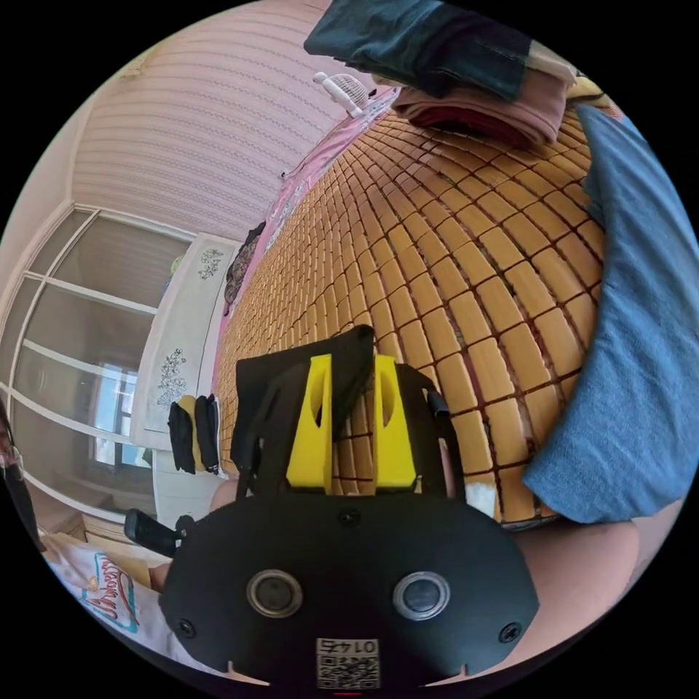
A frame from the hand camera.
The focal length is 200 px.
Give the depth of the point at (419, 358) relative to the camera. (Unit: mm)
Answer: 149 millimetres
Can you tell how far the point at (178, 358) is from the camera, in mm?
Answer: 1057 millimetres
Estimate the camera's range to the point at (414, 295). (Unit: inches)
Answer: 6.5 inches
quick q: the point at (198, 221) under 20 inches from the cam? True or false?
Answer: False
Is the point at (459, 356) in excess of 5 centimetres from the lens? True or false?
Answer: True
